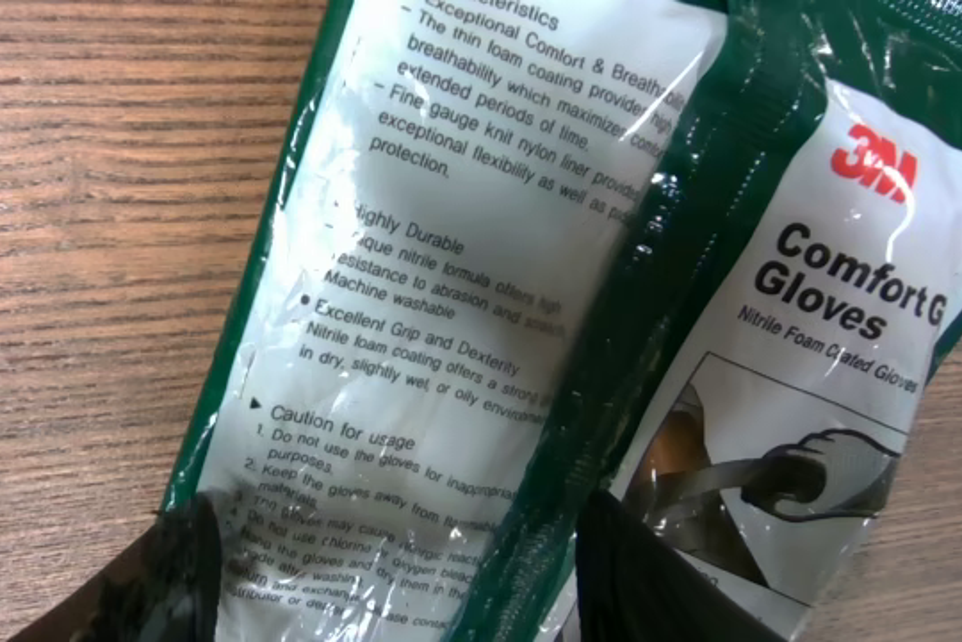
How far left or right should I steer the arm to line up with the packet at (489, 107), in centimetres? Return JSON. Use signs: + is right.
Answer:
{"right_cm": 1.1}
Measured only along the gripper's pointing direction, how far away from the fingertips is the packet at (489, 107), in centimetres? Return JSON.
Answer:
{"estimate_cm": 1.1}
